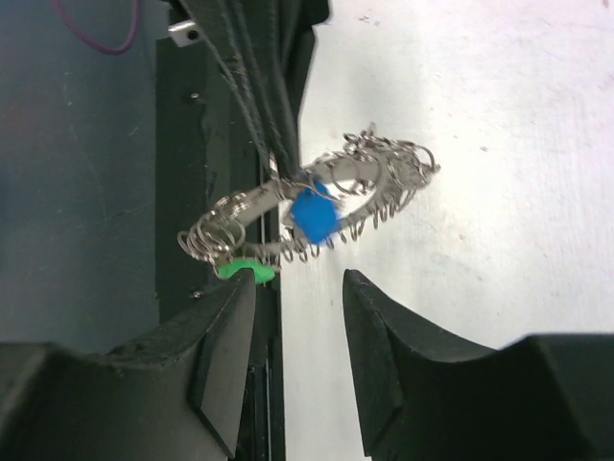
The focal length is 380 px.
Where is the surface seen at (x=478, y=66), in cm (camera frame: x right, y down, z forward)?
(18.3, -17.1, 39.4)

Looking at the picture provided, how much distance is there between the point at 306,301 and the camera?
41.3 centimetres

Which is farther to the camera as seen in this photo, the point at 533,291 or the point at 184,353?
the point at 533,291

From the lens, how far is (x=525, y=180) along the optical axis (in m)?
0.373

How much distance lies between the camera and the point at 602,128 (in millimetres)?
361

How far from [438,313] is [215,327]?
13.26 inches

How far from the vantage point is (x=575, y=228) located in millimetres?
359

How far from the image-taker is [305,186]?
0.518 feet

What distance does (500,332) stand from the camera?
1.198 ft

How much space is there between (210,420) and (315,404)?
353mm

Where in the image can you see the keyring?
[369, 173]

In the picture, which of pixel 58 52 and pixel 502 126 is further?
pixel 58 52

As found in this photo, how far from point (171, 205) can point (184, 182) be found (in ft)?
0.105

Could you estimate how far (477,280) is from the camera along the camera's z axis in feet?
1.229

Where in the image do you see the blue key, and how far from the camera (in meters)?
(315,213), 0.163 meters

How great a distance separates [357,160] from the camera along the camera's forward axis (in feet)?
0.557

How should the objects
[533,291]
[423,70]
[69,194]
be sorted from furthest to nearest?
[69,194]
[423,70]
[533,291]

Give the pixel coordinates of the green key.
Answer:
(262, 273)

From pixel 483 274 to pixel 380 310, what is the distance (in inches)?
12.57

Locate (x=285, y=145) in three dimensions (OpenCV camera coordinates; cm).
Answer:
(-0.8, -3.2, 14.7)
